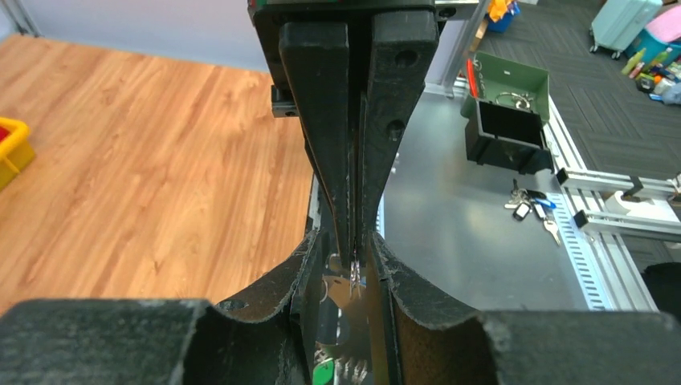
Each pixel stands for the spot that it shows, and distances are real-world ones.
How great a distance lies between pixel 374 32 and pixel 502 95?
2.876ft

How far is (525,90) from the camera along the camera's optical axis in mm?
891

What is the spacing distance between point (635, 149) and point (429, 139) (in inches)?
89.21

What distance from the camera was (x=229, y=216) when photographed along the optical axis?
22.29 inches

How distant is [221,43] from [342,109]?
82.9 cm

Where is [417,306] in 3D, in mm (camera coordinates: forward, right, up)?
(76, 16, -24)

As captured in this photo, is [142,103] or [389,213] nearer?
[389,213]

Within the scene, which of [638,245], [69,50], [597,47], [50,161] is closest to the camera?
[50,161]

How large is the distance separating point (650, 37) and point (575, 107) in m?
1.23

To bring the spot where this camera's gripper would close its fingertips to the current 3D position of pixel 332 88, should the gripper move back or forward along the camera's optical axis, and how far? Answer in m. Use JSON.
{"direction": "back", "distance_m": 0.027}

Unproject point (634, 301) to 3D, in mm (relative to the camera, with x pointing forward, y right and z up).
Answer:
(576, 484, -178)

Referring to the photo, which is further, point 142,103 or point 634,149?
point 634,149

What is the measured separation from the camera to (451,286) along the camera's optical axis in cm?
54.4

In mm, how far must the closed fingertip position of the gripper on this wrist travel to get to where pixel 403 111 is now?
57

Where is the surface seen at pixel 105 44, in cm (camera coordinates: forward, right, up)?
(84.3, -59.2, 37.2)

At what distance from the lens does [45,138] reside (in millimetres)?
606

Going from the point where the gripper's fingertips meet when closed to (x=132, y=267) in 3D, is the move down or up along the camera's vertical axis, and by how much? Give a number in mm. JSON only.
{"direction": "down", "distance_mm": 85}

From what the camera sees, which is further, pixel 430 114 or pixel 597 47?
pixel 597 47

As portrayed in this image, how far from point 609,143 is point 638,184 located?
1.89m

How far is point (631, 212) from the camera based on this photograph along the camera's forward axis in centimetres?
68.9

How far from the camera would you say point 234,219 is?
564 millimetres

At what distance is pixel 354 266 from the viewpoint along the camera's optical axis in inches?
7.00

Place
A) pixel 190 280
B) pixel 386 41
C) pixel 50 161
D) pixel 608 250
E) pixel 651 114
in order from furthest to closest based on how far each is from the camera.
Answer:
pixel 651 114 > pixel 608 250 > pixel 50 161 > pixel 190 280 > pixel 386 41

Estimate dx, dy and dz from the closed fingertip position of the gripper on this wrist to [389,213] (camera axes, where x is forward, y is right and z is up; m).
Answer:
(0.462, 0.076, -0.014)

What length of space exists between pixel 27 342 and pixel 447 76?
921 mm

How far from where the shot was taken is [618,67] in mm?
2906

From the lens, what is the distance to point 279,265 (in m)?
0.10
